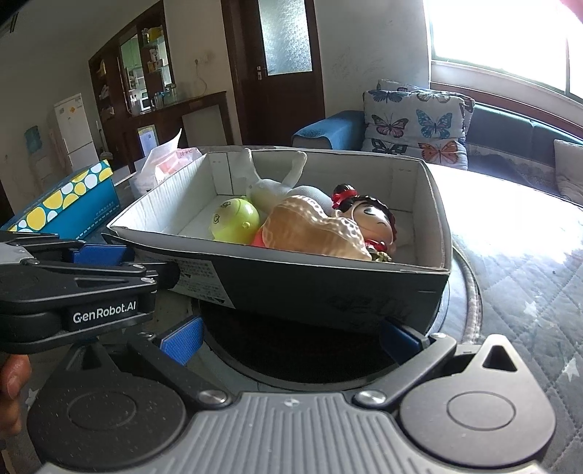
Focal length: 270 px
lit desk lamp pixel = No lit desk lamp in view.
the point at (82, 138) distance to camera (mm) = 2810
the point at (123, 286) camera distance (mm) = 96
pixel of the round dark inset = (292, 357)
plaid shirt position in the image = No plaid shirt in view.
